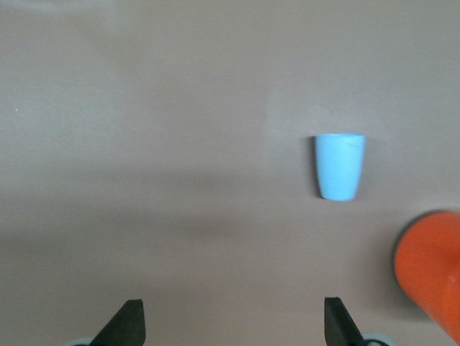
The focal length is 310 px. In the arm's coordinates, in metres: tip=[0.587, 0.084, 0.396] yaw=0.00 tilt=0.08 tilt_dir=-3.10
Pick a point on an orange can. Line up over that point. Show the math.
Orange can: pixel (450, 252)
Where the gripper would land: (263, 198)
Gap right in the picture ≈ 0.263 m
Gap up in the picture ≈ -0.059 m
Picture right, in the arm's axes = (cos(yaw), sin(yaw)) = (cos(0.00), sin(0.00)) = (1.000, 0.000)
Picture up, in the arm's axes = (-sin(yaw), cos(yaw)) = (0.000, 1.000)
Move = gap right · picture right + gap up · picture up = 0.263 · (1.000, 0.000) + (-0.059) · (0.000, 1.000) = (0.263, -0.059) m
Goal = tip + move = (0.587, 0.084) + (0.263, -0.059) = (0.850, 0.025) m
Length of the move = √(0.263² + (-0.059)²) = 0.270 m
Lined up already (within 0.02 m)? 0.270 ≥ 0.02, so no
